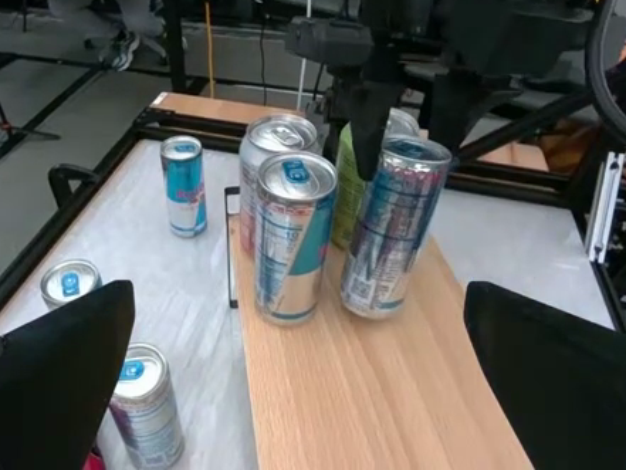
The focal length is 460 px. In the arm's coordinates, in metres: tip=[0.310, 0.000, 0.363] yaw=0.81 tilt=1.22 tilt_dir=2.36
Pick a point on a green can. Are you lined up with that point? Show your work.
Green can: pixel (402, 124)
Where the gripper would land if lowered straight down: below the picture
Error right in the picture ≈ 0.111 m
Error up in the picture ≈ 0.253 m
Picture right, in the arm's axes = (cos(yaw), sin(yaw)) = (cos(0.81), sin(0.81)) = (0.689, 0.724)
Picture up, in the arm's axes = (-sin(yaw), cos(yaw)) = (-0.724, 0.689)
Move = error right * picture right + error up * picture up = 0.111 * (0.689, 0.724) + 0.253 * (-0.724, 0.689) = (-0.107, 0.255) m
Target = tip + move = (0.310, 0.000) + (-0.107, 0.255) = (0.203, 0.255) m
Length of the move = sqrt((-0.107)^2 + 0.255^2) = 0.277 m
Lined up (within 0.02 m)? 0.277 >= 0.02, so no
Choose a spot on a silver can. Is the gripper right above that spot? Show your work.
Silver can: pixel (144, 405)
Where the gripper would land if lowered straight down: below the picture
Error right in the picture ≈ -0.083 m
Error up in the picture ≈ 0.100 m
Picture right, in the arm's axes = (cos(yaw), sin(yaw)) = (cos(0.81), sin(0.81)) = (0.689, 0.724)
Picture up, in the arm's axes = (-sin(yaw), cos(yaw)) = (-0.724, 0.689)
Move = error right * picture right + error up * picture up = -0.083 * (0.689, 0.724) + 0.100 * (-0.724, 0.689) = (-0.130, 0.009) m
Target = tip + move = (0.310, 0.000) + (-0.130, 0.009) = (0.180, 0.009) m
Length of the move = sqrt((-0.130)^2 + 0.009^2) = 0.130 m
Lined up (within 0.02 m)? 0.130 >= 0.02, so no
